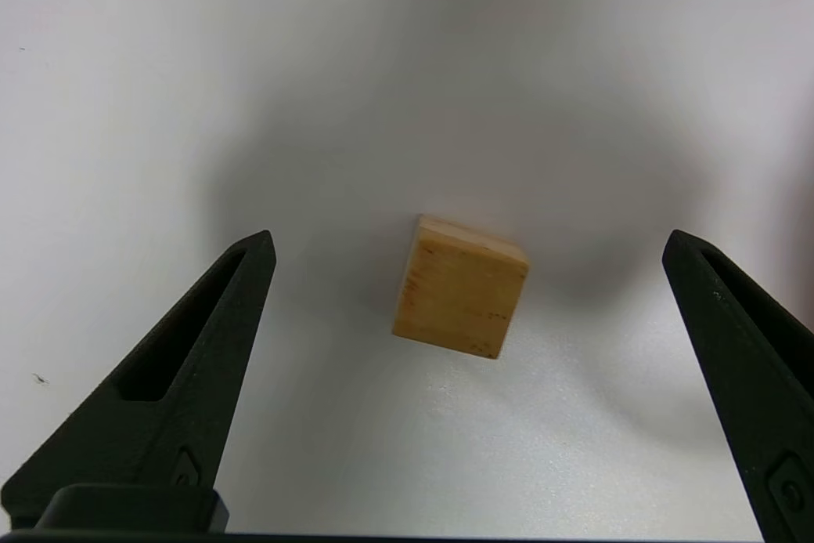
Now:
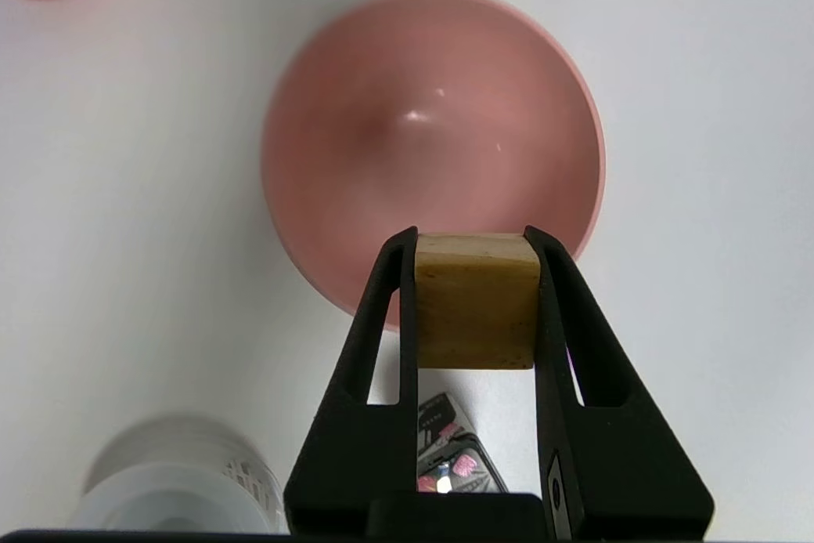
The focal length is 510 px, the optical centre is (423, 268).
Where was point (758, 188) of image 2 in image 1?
out of view
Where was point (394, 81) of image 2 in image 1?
out of view
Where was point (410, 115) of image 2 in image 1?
out of view
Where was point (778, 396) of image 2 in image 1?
out of view
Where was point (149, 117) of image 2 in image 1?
[612, 7]
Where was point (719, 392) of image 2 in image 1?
out of view
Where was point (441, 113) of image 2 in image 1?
out of view
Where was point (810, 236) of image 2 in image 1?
out of view
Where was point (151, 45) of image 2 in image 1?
out of view
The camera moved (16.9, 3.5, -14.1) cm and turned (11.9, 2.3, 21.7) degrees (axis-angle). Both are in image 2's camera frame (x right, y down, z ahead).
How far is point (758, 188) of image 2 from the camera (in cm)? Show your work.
Same point in image 1: out of view, so can't triangulate
Estimated depth ≈ 32.0 cm
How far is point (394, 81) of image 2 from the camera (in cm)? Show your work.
Same point in image 1: out of view, so can't triangulate
Estimated depth ≈ 26.6 cm
